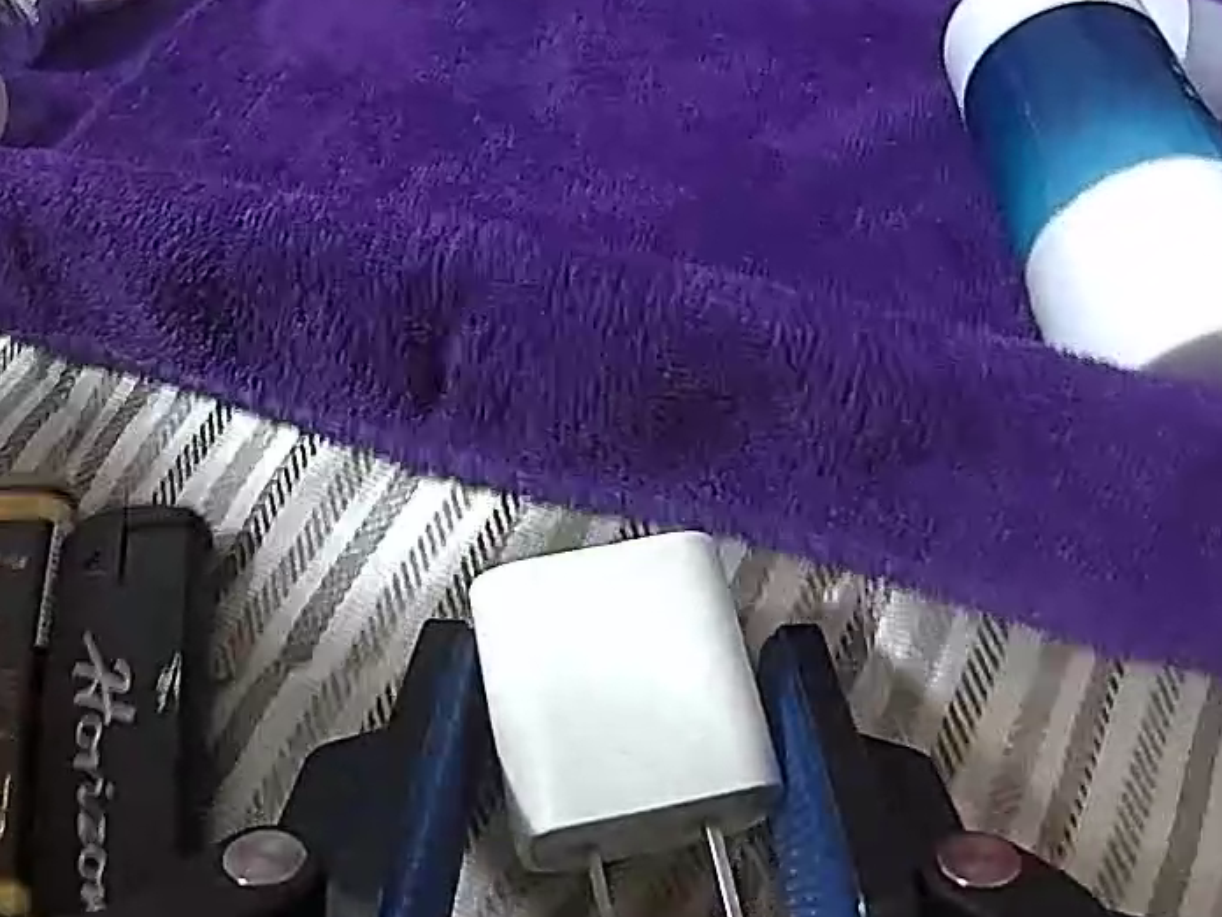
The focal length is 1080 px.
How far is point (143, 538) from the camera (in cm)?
12.9
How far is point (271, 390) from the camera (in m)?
0.142
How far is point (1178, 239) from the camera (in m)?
0.116
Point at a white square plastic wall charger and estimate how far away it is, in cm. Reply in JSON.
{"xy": [629, 696], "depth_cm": 10.1}
